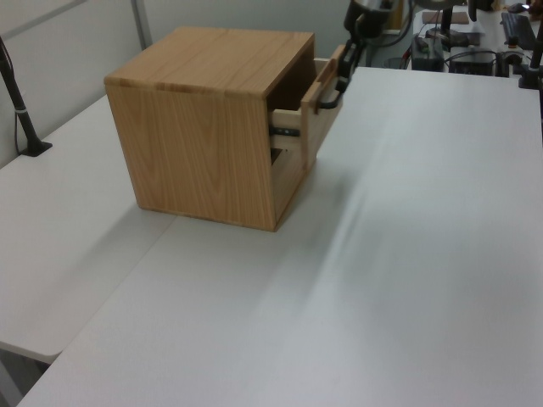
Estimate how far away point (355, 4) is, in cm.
92.7
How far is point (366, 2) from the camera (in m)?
0.89
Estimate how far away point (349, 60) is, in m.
0.94
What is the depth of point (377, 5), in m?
0.89
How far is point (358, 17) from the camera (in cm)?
91.9
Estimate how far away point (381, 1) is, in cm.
88.6
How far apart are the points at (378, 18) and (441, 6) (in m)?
0.14
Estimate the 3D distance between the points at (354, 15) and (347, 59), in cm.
7.6
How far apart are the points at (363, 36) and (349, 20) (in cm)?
3.8
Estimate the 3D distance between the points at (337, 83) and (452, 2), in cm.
29.3
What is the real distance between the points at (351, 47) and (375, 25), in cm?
5.7
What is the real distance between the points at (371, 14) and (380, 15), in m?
0.02
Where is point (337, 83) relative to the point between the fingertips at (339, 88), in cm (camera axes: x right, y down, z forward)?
-0.8, -0.6, -1.9
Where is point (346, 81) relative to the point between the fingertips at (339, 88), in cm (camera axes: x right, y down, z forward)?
1.1, -0.9, -2.1
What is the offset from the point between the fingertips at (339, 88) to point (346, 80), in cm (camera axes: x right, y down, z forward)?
1.1, -1.0, -2.2
